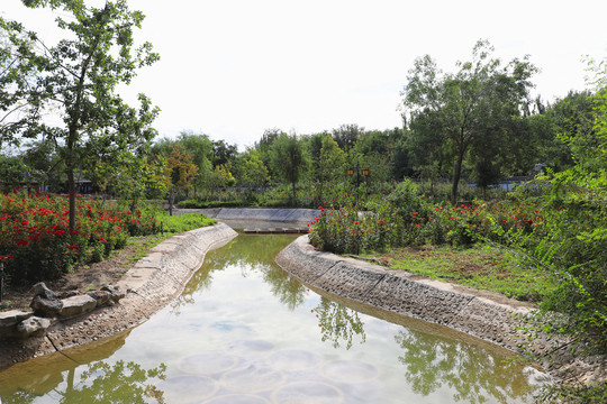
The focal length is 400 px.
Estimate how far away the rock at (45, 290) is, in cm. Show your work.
Endpoints: (33, 291), (57, 297)
Physical size ≈ 36.7 cm
Size in pixels = √((57 - 33)² + (297 - 291)²) = 25 px
Depth = focal length × physical size / size in pixels = 400 × 36.7 / 25 = 587.2 cm
